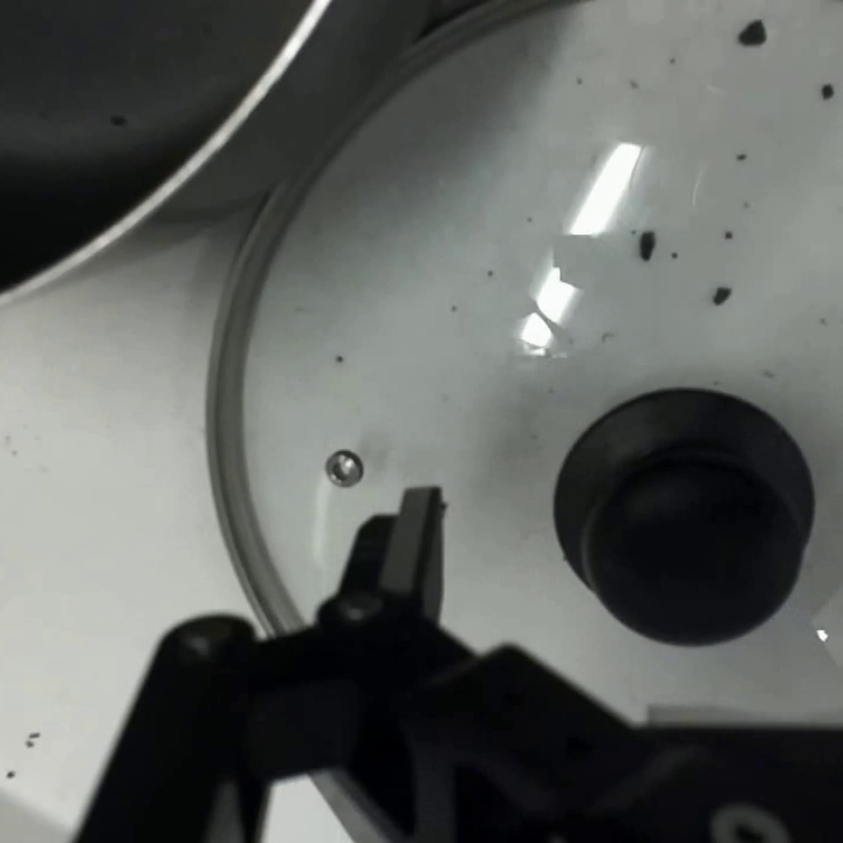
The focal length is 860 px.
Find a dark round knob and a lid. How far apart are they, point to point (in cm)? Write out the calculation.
Dark round knob: at (690, 534), depth ~ 19.4 cm
Lid: at (737, 224), depth ~ 21.4 cm
Offset across the image ~ 7.6 cm
Depth offset = 21.4 - 19.4 = 2.0 cm
Straight-line distance = sqrt(offset across the image**2 + depth offset**2) = sqrt(7.6**2 + 2.0**2) = 7.9 cm
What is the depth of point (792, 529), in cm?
19.5
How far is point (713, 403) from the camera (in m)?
0.223
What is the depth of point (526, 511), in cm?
24.4
